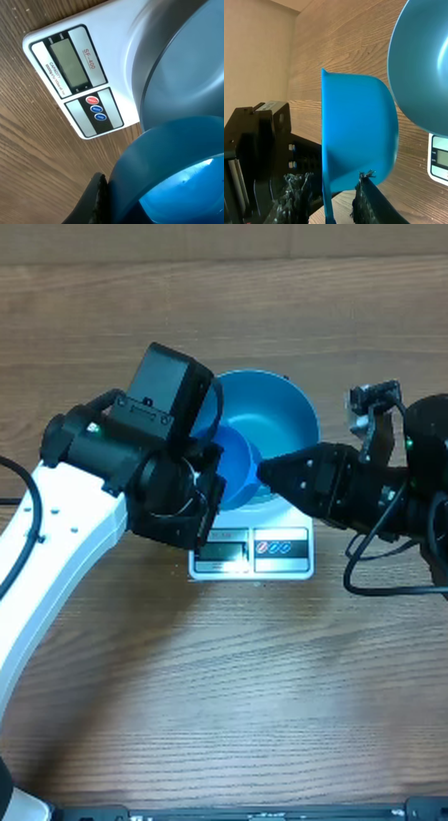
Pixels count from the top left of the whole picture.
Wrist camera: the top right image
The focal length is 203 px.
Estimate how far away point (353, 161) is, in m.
0.105
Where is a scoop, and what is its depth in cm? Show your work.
Pixel: (358, 133)
Endpoints: (321, 146), (396, 145)
Size in pixels = sqrt((396 - 321)^2 + (146 - 145)^2) = 75 px
Real size ≈ 4.2 cm
Depth = focal length * real size / size in pixels = 203 * 4.2 / 75 = 11.4 cm
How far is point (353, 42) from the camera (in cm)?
48.3
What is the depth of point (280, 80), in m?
0.858
